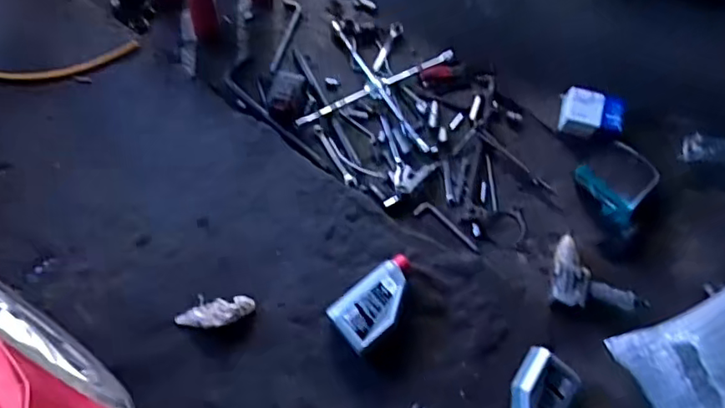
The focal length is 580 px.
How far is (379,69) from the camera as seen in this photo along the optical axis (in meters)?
1.653

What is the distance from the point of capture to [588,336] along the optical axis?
149.1 centimetres

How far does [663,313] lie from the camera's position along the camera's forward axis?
1546 millimetres

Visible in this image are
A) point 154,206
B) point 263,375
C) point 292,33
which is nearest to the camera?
point 263,375

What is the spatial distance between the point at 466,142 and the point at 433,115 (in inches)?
4.77

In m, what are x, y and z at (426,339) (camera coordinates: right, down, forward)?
(0.154, 0.325, 1.386)

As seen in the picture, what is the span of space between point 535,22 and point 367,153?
0.731 m

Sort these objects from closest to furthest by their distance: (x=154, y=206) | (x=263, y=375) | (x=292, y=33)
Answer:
(x=263, y=375) → (x=154, y=206) → (x=292, y=33)

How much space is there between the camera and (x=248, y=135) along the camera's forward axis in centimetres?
158.4

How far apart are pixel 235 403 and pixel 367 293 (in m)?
0.396

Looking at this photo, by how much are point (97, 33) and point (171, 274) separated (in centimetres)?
84.1

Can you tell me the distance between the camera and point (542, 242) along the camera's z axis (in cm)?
147.8

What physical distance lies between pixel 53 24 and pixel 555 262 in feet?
5.865

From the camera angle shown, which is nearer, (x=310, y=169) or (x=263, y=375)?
(x=263, y=375)

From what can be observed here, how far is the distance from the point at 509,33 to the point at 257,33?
80.8 centimetres

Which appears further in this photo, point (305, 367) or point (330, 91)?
point (330, 91)

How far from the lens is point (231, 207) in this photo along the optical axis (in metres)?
1.528

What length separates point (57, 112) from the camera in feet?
5.330

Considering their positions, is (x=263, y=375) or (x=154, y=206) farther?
(x=154, y=206)

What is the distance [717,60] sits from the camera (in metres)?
1.505

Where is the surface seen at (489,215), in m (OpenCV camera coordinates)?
(0.329, 0.029, 1.497)

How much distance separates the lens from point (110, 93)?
162.0cm

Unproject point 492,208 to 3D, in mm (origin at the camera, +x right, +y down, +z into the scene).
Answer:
(345, 12, 1532)
